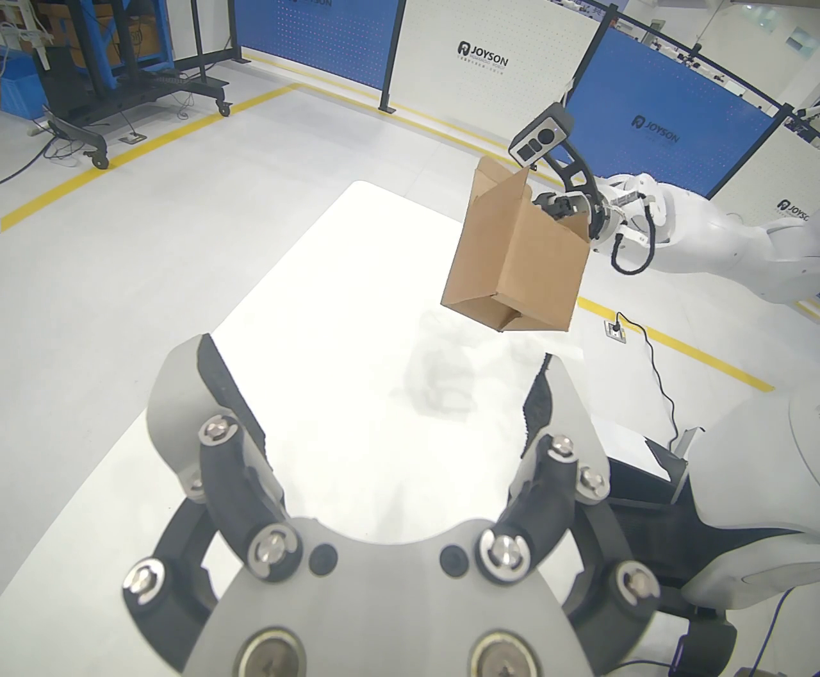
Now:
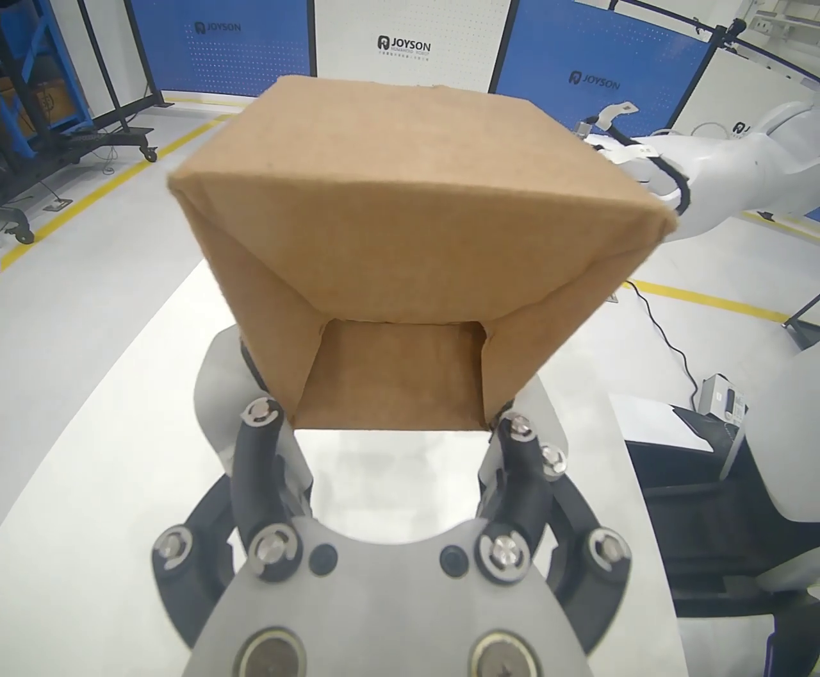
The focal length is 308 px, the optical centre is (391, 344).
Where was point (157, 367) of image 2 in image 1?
[274, 308]
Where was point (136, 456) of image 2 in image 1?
[261, 364]
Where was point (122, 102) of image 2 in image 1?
[204, 50]
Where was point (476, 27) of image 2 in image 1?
[556, 53]
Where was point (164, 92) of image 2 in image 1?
[243, 48]
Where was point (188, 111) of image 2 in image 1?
[262, 72]
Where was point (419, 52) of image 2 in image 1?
[495, 64]
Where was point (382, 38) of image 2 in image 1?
[463, 44]
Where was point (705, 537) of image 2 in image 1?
[645, 544]
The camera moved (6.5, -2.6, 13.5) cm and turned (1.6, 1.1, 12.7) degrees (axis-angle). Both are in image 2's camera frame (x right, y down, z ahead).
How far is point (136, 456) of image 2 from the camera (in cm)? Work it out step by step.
Same point in image 1: (261, 364)
Lens distortion: too large to triangulate
Estimated depth ≈ 27.2 cm
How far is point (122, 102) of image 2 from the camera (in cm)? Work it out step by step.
Same point in image 1: (204, 50)
Lens distortion: too large to triangulate
Estimated depth ≈ 230.6 cm
